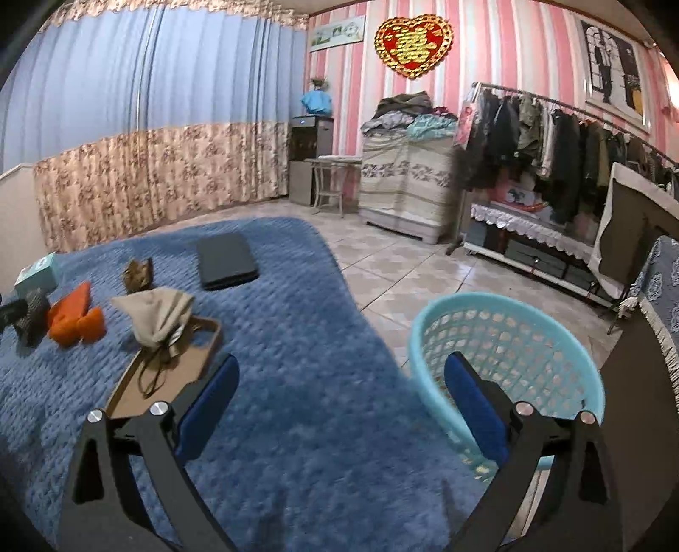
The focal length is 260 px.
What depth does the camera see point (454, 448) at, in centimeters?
14.6
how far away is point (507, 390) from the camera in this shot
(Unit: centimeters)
32.6
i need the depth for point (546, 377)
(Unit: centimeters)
26.3
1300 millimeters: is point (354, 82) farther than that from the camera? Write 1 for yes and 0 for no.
1
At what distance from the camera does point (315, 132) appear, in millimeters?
2484
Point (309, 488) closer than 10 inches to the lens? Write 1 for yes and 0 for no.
1
